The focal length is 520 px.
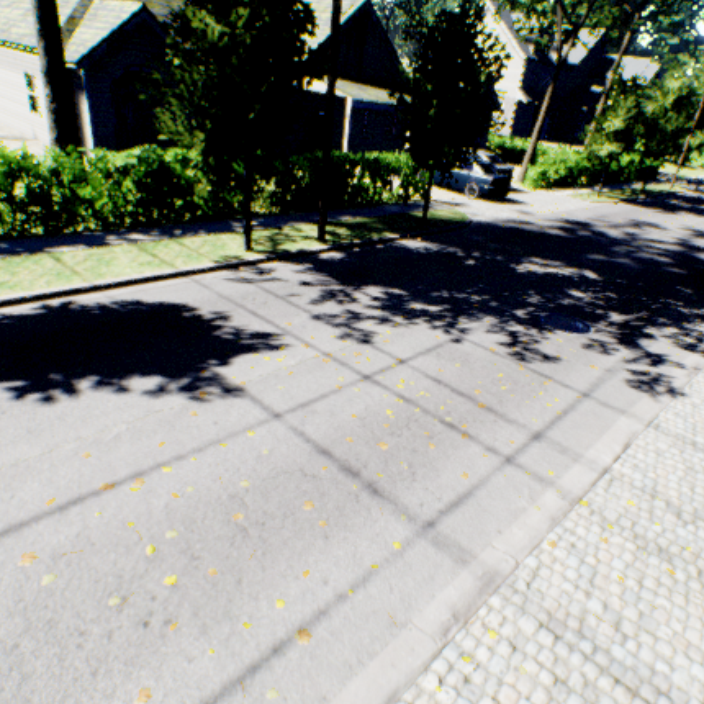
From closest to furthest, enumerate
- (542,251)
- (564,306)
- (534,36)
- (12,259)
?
1. (12,259)
2. (564,306)
3. (542,251)
4. (534,36)

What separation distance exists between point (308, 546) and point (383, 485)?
4.15 feet

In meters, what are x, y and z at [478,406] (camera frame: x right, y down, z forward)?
(2.01, 0.86, 7.97)

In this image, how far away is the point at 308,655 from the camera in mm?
4300

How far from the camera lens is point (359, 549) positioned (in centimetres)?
532

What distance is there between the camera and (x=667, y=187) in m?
38.8

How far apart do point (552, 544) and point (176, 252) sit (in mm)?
10412

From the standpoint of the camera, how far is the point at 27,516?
17.9 feet

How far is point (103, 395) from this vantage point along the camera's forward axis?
7438 mm

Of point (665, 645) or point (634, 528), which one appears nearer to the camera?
point (665, 645)

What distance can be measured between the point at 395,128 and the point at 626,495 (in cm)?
3144

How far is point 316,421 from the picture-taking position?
7.28 metres

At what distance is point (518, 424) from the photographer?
25.0 ft

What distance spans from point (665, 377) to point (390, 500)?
672 centimetres

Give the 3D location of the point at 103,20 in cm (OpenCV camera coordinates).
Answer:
(-890, -1207, 2064)

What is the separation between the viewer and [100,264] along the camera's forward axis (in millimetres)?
11495

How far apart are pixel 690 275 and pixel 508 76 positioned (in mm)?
41521

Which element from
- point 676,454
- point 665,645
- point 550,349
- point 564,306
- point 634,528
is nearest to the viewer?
point 665,645

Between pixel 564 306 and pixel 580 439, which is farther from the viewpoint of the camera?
pixel 564 306

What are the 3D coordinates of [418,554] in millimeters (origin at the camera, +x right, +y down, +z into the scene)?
(706, 2096, 5302)

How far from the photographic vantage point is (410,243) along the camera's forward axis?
1618 centimetres

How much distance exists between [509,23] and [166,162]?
48327mm

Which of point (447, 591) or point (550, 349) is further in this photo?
point (550, 349)
